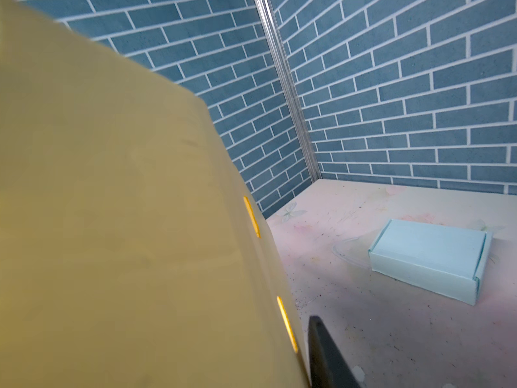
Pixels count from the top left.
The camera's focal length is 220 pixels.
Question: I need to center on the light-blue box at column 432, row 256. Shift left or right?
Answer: From what I can see, right.

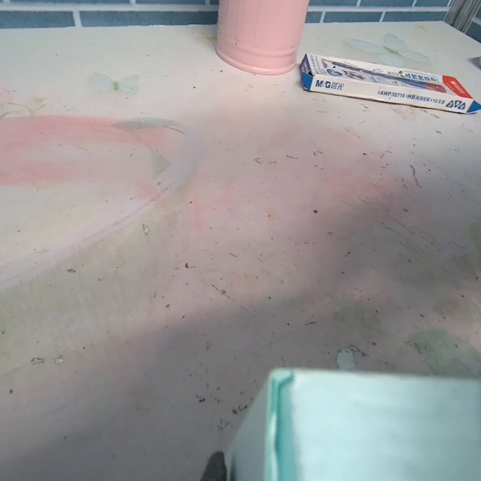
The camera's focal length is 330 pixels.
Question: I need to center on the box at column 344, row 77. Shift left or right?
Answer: From what I can see, right.

